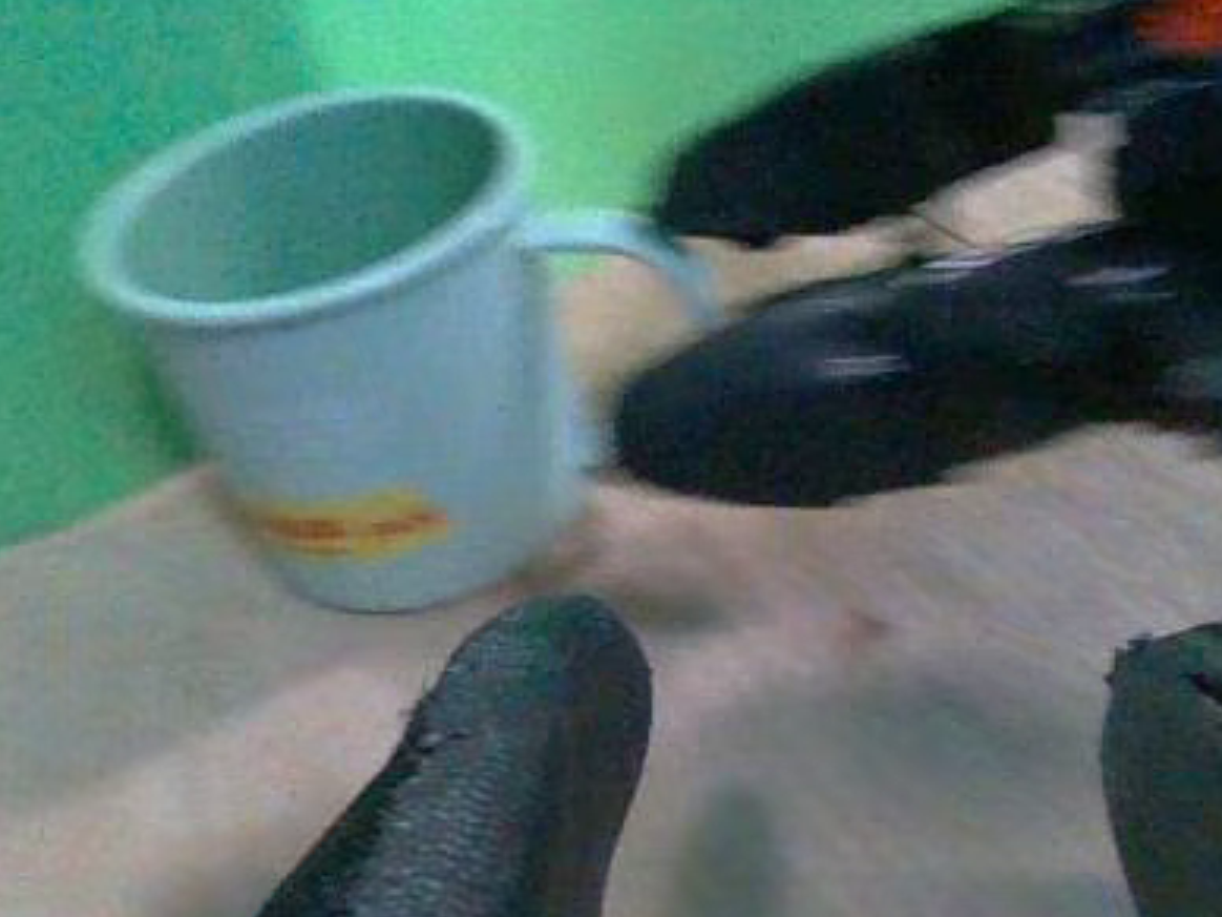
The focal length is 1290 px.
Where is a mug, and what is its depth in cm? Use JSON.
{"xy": [360, 335], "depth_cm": 21.3}
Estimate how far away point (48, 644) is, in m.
0.28
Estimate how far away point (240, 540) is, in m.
0.30
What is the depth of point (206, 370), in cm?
21.9
